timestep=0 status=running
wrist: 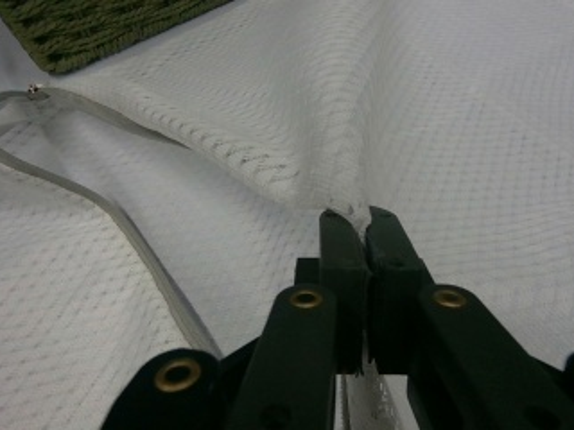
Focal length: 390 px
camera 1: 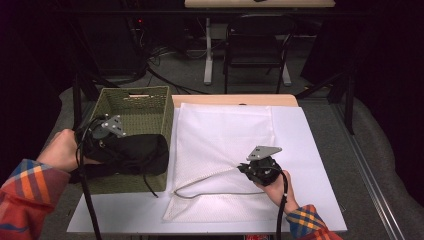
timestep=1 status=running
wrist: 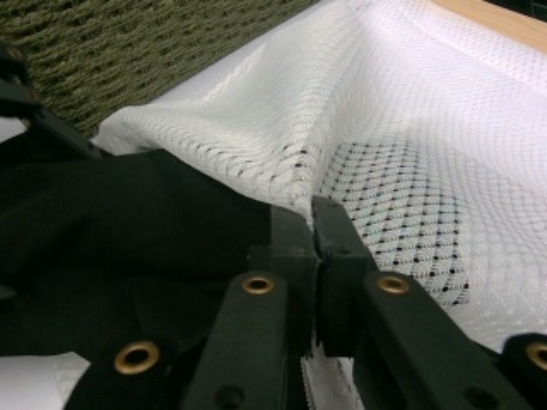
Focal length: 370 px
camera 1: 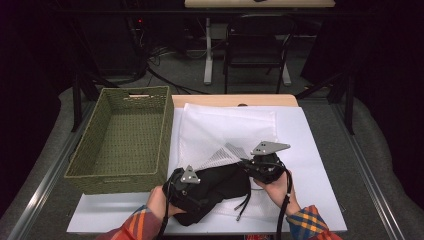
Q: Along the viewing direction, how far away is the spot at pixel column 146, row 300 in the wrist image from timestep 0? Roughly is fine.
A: ~182 mm
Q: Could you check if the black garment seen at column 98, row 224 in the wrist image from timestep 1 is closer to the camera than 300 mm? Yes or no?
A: yes
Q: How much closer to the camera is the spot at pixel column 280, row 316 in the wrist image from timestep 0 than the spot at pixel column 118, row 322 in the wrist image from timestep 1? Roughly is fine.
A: 122 mm
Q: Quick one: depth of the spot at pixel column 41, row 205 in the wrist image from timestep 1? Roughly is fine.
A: ~186 mm
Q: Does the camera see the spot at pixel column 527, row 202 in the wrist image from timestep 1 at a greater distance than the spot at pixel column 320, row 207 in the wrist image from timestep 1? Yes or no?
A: yes
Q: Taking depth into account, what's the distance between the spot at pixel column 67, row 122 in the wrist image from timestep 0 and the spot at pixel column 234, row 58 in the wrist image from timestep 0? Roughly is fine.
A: ~109 mm
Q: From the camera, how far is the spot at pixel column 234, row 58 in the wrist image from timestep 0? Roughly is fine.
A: ~265 mm
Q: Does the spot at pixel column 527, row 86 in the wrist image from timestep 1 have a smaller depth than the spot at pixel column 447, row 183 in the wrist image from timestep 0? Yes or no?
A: no
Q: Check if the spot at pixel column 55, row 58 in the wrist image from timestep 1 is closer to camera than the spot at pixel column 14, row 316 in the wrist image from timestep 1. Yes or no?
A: no
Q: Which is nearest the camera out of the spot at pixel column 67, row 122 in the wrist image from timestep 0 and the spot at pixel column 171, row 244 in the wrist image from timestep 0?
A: the spot at pixel column 171, row 244 in the wrist image from timestep 0
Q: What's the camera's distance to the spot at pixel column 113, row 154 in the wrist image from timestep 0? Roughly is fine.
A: ~227 mm
